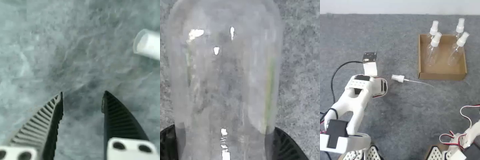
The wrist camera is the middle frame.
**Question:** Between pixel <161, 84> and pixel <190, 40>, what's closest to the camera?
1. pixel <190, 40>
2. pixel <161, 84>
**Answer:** 1

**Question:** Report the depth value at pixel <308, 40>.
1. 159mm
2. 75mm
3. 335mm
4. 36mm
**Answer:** 1

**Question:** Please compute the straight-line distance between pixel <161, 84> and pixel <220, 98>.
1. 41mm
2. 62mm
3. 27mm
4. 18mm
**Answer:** 1

